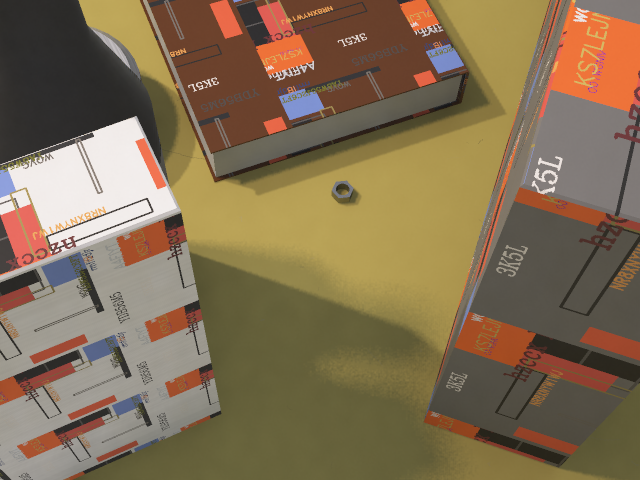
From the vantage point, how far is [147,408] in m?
0.374

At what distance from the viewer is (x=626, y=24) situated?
0.272 m

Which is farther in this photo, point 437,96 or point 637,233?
point 437,96

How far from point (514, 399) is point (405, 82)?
182mm

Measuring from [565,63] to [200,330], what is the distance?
0.154 metres

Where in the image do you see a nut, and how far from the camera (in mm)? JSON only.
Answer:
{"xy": [342, 186], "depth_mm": 476}

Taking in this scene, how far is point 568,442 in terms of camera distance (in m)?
0.384

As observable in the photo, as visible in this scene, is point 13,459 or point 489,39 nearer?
point 13,459

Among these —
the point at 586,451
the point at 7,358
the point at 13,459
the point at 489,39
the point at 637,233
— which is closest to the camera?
the point at 637,233

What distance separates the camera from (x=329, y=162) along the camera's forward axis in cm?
48.5

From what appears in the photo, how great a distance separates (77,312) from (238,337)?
6.29 inches

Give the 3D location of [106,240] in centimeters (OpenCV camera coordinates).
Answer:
(-5.8, 0.0, 25.8)

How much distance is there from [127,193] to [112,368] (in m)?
0.089

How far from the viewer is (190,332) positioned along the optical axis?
1.091 feet

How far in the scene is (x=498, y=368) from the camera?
345 millimetres

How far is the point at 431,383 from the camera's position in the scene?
1.411 feet

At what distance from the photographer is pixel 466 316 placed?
320 mm

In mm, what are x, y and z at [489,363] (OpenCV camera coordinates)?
(61, 45, 344)
